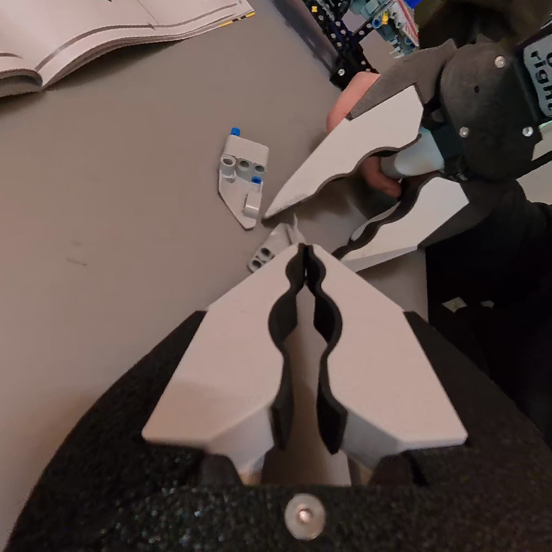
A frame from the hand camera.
Operator: Which is closer to the camera if you compare pixel <449, 241> and the table at <80, 274>?
Robot: The table at <80, 274>.
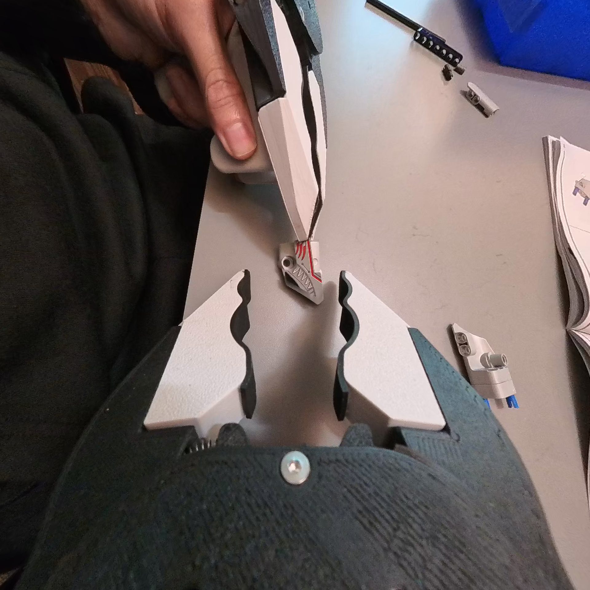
Operator: Which is closer to the camera if you compare the black beam at <440, 48> and the small grey Lego panel at <303, 277>?
Robot: The small grey Lego panel.
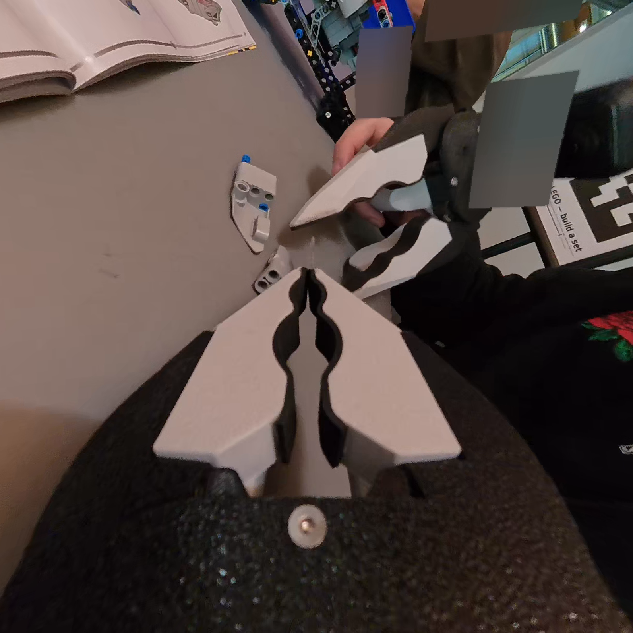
Operator: Which is closer to the camera if you compare the open instruction booklet at <52, 28> and the black-and-white marker at <630, 193>?
Robot: The open instruction booklet.
